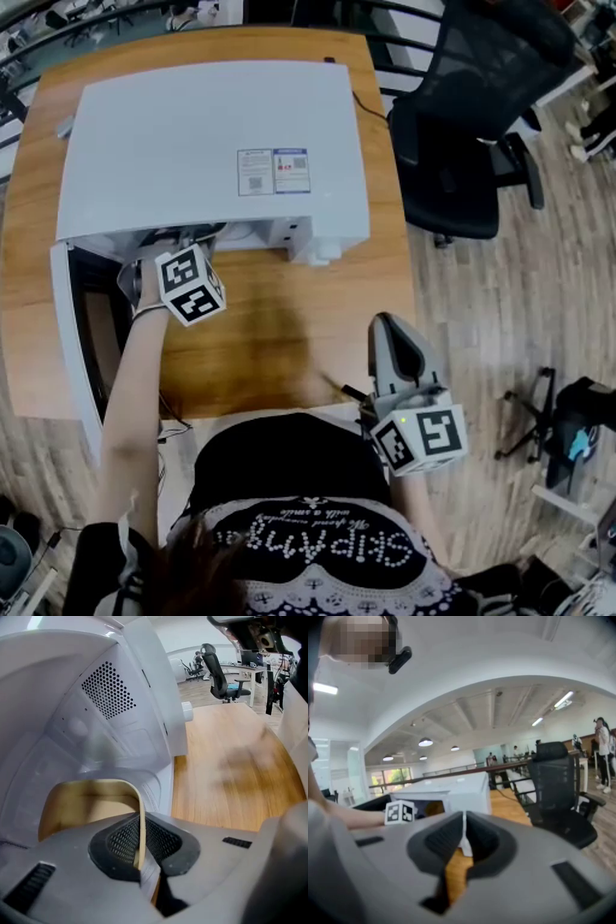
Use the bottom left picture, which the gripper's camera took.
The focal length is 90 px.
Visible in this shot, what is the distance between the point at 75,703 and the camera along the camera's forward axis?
82mm

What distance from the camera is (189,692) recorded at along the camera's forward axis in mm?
2163

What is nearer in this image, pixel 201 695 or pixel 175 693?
pixel 175 693

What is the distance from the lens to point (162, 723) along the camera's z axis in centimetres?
12.6

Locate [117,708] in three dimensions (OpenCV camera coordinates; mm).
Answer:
(-44, -78, 94)

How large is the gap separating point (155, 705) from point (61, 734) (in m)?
0.21

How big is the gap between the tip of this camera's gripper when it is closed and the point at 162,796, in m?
0.04

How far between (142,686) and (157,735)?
6.7 cm

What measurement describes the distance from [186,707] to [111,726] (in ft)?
0.44

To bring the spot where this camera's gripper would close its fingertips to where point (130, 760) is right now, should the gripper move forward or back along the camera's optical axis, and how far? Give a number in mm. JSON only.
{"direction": "forward", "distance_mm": 69}

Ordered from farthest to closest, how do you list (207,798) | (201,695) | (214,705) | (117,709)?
1. (201,695)
2. (214,705)
3. (207,798)
4. (117,709)

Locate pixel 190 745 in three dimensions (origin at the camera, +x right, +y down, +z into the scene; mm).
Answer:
(100, -67, 238)

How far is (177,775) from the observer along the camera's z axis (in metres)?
0.21

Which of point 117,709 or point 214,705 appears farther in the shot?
point 214,705

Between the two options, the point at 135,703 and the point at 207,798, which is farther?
the point at 207,798

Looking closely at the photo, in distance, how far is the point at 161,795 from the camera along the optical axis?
145 mm

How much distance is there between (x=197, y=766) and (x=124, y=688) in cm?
19.8

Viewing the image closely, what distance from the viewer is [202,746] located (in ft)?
0.73

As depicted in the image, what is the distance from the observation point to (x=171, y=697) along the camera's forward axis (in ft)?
0.37

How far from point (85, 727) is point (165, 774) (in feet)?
0.53

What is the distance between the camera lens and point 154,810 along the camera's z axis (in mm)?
134

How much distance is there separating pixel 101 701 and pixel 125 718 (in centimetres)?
3.9

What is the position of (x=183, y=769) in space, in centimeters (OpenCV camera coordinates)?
(6.8, -0.1, 20.9)

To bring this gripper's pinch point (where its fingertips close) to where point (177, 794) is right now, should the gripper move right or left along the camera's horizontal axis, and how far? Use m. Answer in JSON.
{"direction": "right", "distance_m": 0.057}

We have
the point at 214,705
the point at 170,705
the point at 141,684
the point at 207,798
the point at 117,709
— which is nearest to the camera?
the point at 141,684

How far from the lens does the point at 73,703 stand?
0.08 m

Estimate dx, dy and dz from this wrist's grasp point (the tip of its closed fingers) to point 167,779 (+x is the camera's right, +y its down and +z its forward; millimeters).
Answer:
(31, -35, 45)
